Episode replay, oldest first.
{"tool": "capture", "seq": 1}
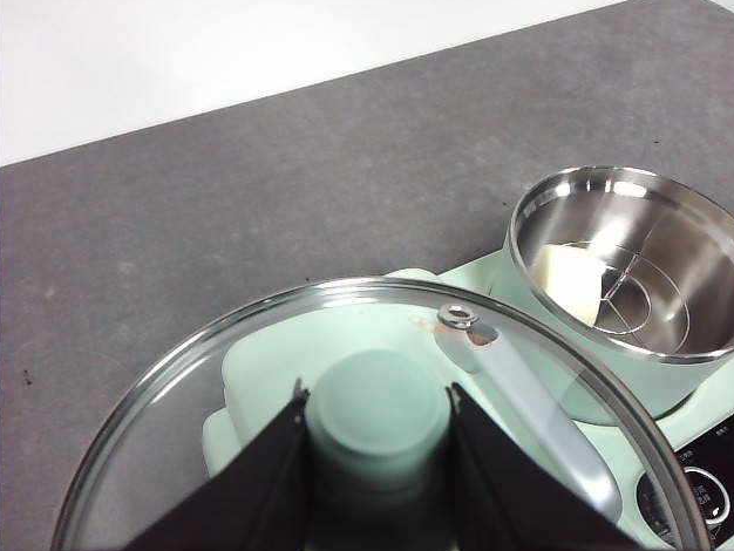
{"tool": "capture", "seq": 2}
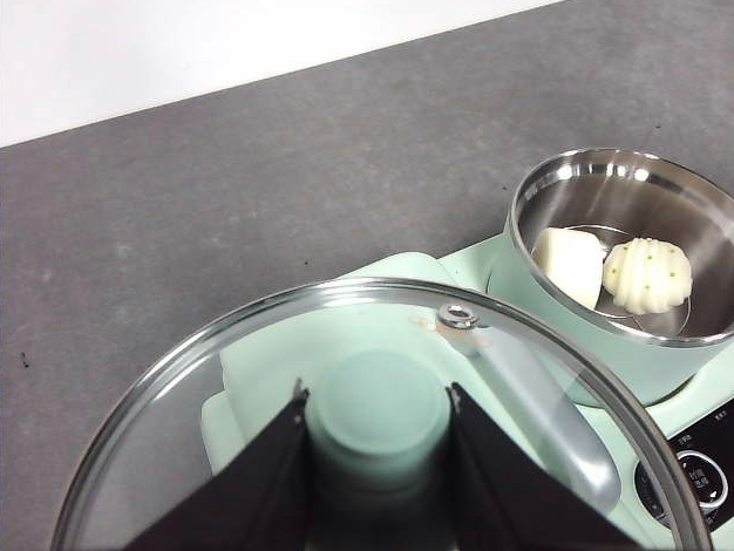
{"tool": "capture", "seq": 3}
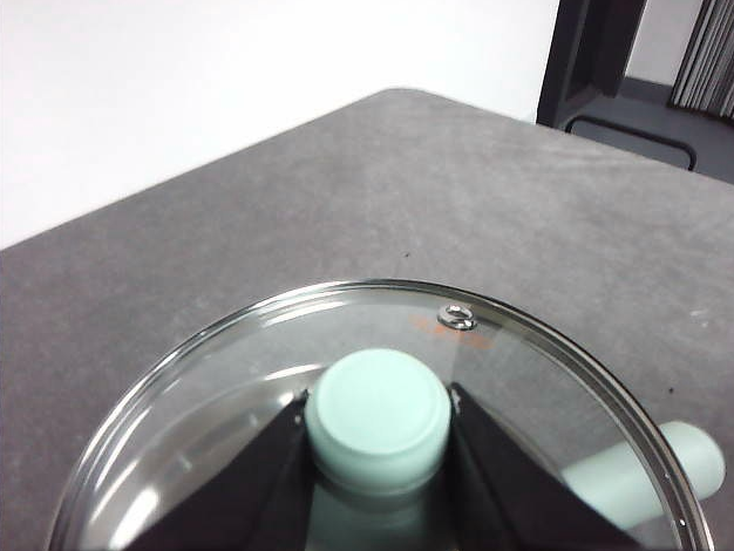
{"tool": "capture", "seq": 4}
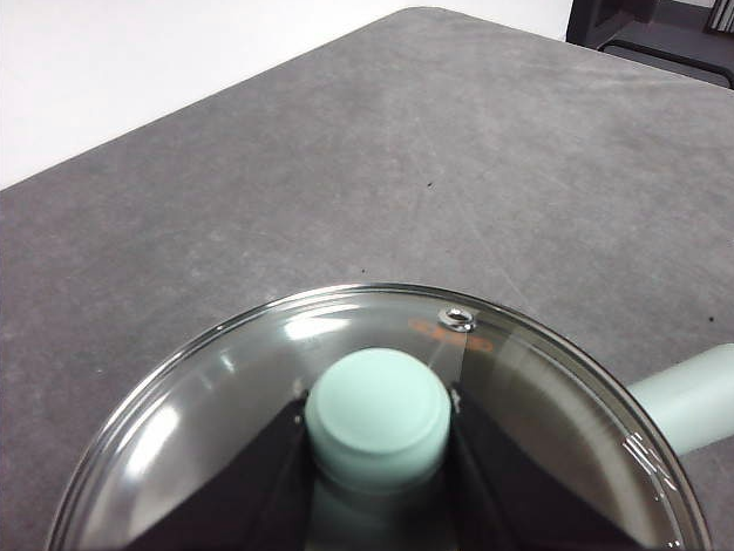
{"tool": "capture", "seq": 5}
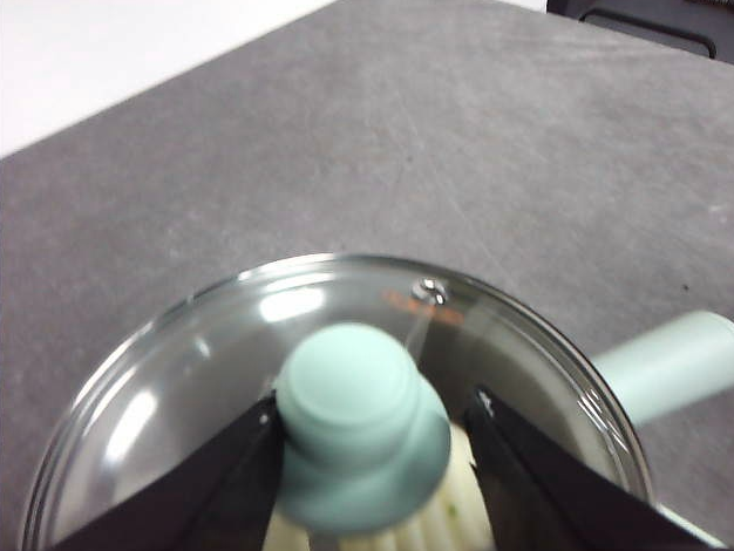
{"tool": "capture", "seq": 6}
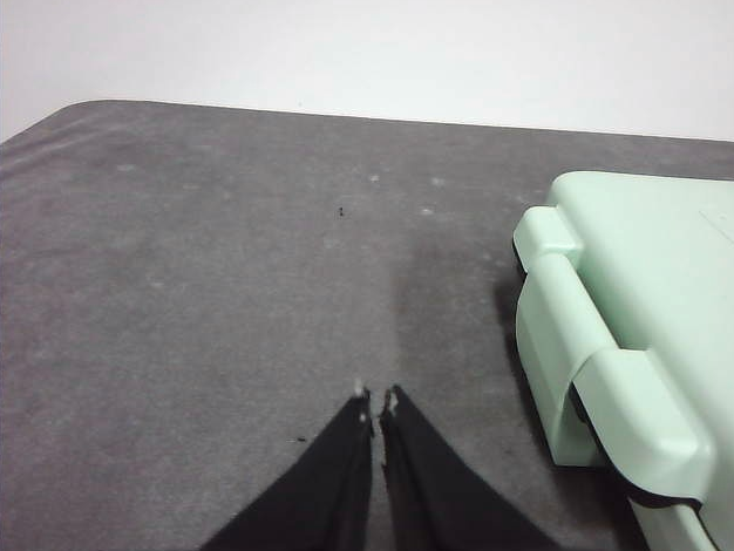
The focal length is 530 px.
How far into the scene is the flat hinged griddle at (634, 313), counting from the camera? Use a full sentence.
Measured from the camera, the flat hinged griddle at (634, 313) is 21.8 centimetres away.
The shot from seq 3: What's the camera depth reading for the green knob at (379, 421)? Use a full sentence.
The green knob at (379, 421) appears at a camera distance of 10.5 centimetres.
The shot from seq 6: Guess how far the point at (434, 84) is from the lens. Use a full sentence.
The picture puts the point at (434, 84) at a depth of 66.5 centimetres.
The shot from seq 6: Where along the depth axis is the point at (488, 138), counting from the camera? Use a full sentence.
The camera is separated from the point at (488, 138) by 64.3 centimetres.
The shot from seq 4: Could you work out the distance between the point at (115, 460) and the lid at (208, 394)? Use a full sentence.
The direct distance between the point at (115, 460) and the lid at (208, 394) works out to 3.1 centimetres.
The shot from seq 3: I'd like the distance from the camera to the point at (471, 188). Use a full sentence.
From the lens, the point at (471, 188) is about 61.5 centimetres away.
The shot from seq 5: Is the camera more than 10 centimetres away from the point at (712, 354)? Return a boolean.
true
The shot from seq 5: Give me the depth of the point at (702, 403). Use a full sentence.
From the lens, the point at (702, 403) is about 31.7 centimetres away.
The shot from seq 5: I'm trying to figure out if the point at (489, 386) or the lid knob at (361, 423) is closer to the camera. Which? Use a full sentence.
The point at (489, 386) and the lid knob at (361, 423) differ in depth, and the closer of them is the lid knob at (361, 423).
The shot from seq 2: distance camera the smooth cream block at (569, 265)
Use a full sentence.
The picture puts the smooth cream block at (569, 265) at a depth of 33.7 centimetres.
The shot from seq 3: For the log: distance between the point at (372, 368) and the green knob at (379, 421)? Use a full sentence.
Measured in 3D, the distance from the point at (372, 368) to the green knob at (379, 421) is 1.4 centimetres.
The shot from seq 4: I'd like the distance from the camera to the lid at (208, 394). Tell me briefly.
The lid at (208, 394) is at a depth of 17.0 centimetres.
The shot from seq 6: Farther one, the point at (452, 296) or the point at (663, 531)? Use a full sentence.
Ranking the point at (452, 296) and the point at (663, 531) by depth, the farther comes out as the point at (452, 296).
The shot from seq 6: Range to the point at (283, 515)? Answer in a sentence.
The distance from the camera to the point at (283, 515) comes out to 7.4 centimetres.
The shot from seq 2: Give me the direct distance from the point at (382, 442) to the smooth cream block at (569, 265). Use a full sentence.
The segment joining the point at (382, 442) and the smooth cream block at (569, 265) has a length of 27.1 centimetres.
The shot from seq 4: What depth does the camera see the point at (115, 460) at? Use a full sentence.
The z-distance from the camera to the point at (115, 460) is 15.1 centimetres.
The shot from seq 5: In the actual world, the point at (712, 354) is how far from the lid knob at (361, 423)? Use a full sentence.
The Euclidean distance from the point at (712, 354) to the lid knob at (361, 423) measures 16.3 centimetres.
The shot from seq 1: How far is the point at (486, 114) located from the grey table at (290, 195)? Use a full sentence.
The actual distance between the point at (486, 114) and the grey table at (290, 195) is close to 27.1 centimetres.
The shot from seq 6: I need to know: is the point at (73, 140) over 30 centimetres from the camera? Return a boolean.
true
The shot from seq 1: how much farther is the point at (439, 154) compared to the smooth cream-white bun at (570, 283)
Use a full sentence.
The depth of the point at (439, 154) minus the depth of the smooth cream-white bun at (570, 283) comes out to 26.4 centimetres.
